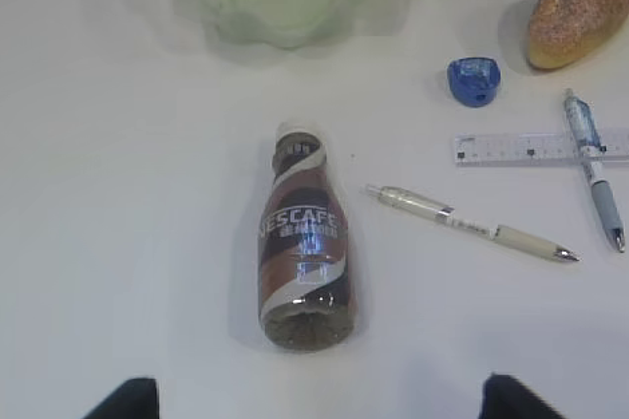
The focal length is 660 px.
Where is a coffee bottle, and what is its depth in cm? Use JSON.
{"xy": [305, 248], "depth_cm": 37.5}
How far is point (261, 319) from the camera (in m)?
0.372
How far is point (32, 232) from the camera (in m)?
0.453
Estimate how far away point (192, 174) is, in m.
0.479
